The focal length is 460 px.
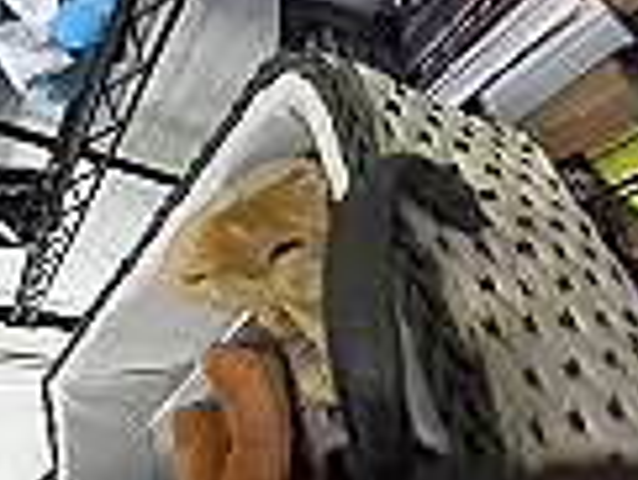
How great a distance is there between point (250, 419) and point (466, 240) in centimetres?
18.7

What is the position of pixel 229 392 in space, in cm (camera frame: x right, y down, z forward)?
(-5.8, 9.8, 29.3)

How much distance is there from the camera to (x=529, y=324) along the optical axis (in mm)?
158

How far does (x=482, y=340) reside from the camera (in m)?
0.140

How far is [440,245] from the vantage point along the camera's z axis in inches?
6.06

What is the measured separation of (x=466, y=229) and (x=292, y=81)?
98 mm

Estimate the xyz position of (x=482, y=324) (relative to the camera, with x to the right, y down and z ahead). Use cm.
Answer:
(5.0, 2.6, 14.4)

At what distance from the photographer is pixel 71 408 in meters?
0.374

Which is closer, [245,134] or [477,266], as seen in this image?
[477,266]

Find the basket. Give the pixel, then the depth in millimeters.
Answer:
[450, 255], 153 millimeters

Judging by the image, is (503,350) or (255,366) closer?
(503,350)

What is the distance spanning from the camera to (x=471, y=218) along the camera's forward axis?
0.542 feet

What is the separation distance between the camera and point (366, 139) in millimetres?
173

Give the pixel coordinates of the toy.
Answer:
[250,255]

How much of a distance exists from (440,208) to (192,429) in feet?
0.886

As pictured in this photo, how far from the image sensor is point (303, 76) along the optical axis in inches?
7.70

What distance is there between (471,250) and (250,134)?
12.0 cm

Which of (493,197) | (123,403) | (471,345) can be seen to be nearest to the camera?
(471,345)

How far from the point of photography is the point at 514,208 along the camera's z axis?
19.6 centimetres
